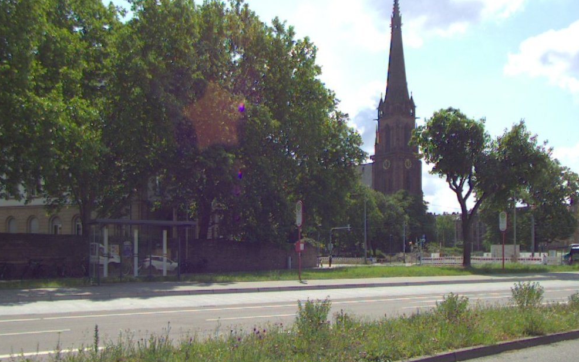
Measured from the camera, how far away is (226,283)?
22.1 metres

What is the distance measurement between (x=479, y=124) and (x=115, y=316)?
3332 centimetres

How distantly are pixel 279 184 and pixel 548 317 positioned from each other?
42.1m

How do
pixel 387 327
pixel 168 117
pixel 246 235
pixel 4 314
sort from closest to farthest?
pixel 387 327 → pixel 4 314 → pixel 168 117 → pixel 246 235

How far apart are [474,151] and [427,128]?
12.0ft

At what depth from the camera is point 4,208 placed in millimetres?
58803

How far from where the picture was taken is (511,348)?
8415mm

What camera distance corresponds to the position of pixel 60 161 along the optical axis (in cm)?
2530

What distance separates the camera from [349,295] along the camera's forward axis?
1991cm

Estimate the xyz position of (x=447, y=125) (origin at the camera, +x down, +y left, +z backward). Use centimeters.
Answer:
(-346, -1040, -4031)

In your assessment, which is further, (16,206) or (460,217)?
(16,206)

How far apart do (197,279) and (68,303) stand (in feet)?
26.0

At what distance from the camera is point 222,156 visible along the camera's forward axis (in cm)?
3198

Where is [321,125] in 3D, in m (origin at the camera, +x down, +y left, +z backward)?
(-3.78, -2.23, -42.55)

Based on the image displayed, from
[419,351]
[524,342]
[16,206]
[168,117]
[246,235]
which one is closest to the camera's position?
[419,351]

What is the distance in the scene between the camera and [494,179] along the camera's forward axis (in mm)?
41716

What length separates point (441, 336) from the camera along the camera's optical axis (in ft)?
26.7

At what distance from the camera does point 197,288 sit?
21141 millimetres

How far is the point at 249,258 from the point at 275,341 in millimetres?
40754

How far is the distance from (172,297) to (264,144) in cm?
2158

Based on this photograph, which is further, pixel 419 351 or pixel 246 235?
pixel 246 235

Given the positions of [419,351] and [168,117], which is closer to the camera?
[419,351]

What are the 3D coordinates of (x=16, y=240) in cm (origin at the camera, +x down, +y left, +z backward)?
(280, 1379, -2797)
